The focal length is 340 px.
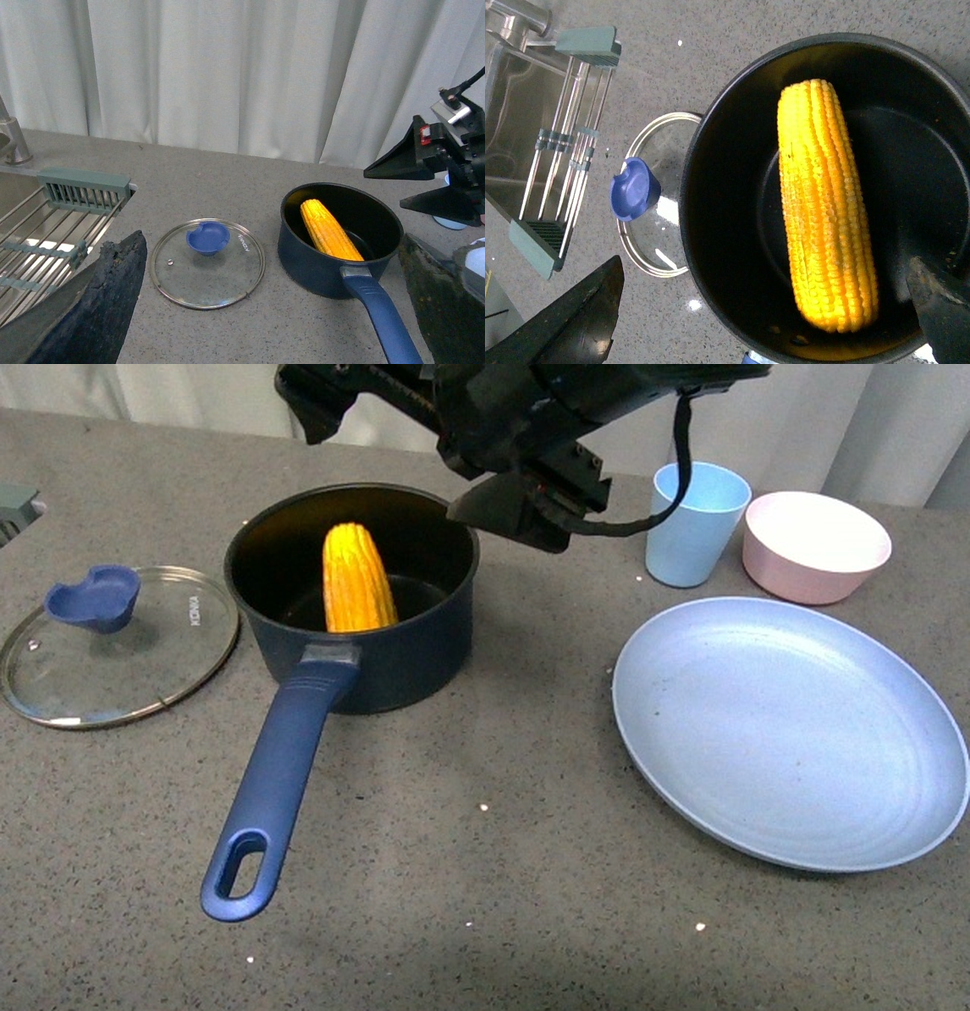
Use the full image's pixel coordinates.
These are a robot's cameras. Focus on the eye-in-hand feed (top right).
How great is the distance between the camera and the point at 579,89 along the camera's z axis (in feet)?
1.787

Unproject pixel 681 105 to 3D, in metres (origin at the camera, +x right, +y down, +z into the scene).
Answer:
(-0.050, -0.082, 0.365)

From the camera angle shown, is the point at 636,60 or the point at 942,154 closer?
the point at 942,154

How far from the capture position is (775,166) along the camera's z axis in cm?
27.0

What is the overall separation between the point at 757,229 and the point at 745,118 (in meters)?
0.092

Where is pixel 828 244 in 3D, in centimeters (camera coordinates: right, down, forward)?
(5.7, 3.6, 19.1)

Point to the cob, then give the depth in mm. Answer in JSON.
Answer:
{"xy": [827, 206], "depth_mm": 194}

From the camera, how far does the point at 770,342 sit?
0.178 m

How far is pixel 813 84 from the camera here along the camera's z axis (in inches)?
8.19

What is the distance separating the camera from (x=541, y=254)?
516 millimetres

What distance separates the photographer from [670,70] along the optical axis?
386mm

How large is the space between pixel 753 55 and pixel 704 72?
0.060m

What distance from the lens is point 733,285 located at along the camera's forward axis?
0.223 metres

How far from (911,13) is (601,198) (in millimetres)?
385

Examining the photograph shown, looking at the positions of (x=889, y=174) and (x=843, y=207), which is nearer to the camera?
(x=843, y=207)

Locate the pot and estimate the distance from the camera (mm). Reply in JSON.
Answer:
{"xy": [730, 235], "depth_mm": 250}

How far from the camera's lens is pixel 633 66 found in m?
0.436

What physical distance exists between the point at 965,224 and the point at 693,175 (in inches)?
6.52
